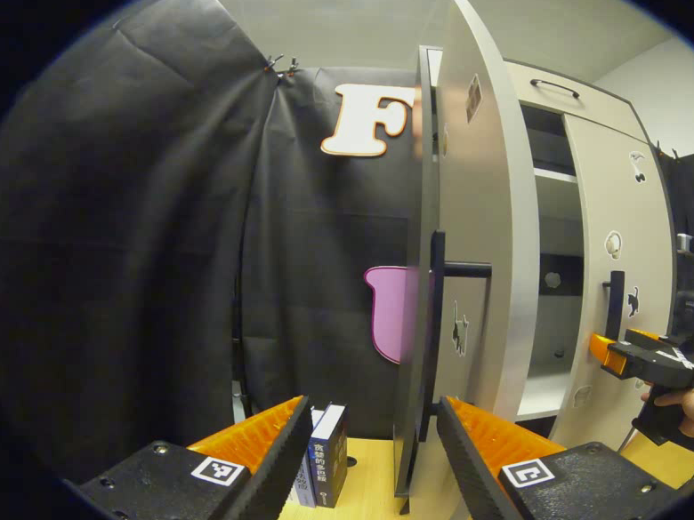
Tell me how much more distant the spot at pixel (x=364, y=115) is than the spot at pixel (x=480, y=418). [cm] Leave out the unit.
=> 63.6
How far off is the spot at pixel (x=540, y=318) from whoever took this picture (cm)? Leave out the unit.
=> 57.5
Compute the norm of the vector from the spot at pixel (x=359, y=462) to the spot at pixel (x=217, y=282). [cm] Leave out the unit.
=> 64.7
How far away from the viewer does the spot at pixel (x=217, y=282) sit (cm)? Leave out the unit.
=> 58.8
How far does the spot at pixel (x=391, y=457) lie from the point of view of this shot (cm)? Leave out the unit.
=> 60.7
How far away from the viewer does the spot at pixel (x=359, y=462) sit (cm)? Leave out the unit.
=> 58.8
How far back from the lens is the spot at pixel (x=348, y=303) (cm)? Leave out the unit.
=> 70.5
